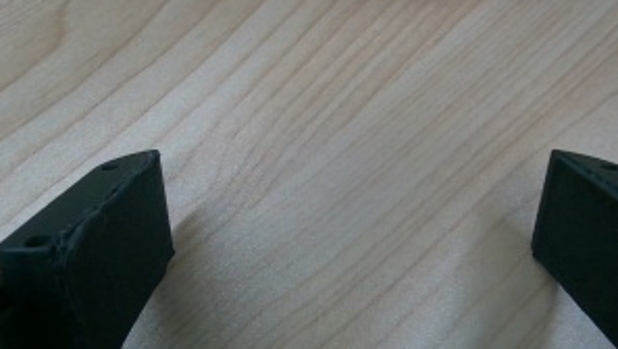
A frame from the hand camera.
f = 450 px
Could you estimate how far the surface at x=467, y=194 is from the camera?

Around 10.6 centimetres.

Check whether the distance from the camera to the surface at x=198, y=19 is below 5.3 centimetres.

no

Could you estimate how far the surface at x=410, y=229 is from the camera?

That's 10.2 centimetres.

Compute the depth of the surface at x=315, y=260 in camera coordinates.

Looks like 10.0 centimetres.

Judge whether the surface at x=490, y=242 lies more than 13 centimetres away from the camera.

no

